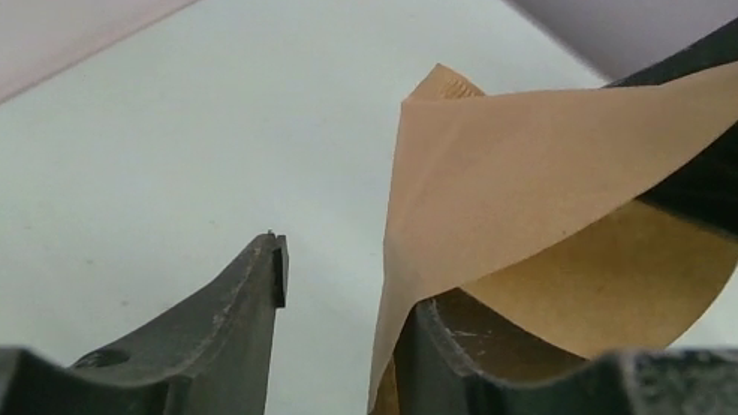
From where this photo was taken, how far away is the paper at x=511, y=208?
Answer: 12.1 cm
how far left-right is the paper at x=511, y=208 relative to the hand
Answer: 3.8 cm to the right
